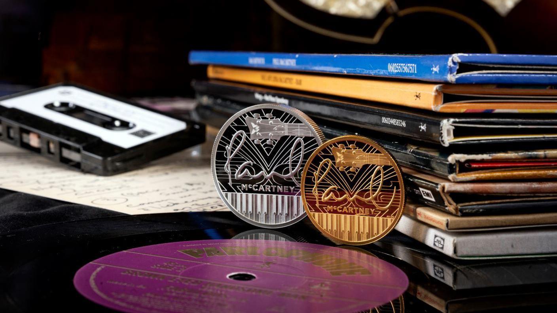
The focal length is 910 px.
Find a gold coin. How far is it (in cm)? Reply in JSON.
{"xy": [353, 190], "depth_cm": 28.7}
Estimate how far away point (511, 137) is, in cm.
27.4
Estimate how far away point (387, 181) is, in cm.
28.2
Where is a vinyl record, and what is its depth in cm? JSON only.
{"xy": [240, 278], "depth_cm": 24.7}
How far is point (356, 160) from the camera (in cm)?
28.4
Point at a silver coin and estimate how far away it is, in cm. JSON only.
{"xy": [264, 163], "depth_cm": 30.3}
